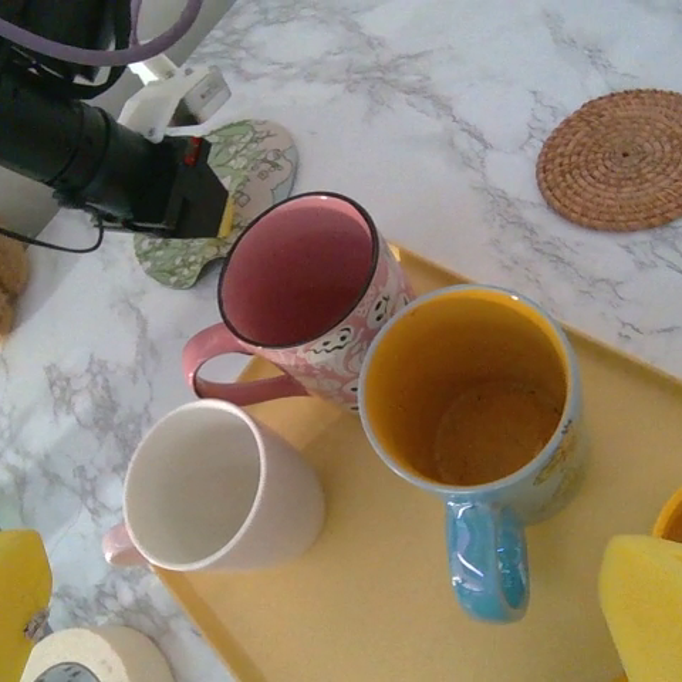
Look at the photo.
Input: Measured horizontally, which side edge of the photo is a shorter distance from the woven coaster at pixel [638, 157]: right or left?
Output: Right
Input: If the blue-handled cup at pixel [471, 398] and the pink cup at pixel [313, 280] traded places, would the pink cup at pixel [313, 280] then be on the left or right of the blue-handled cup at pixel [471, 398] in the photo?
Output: Right
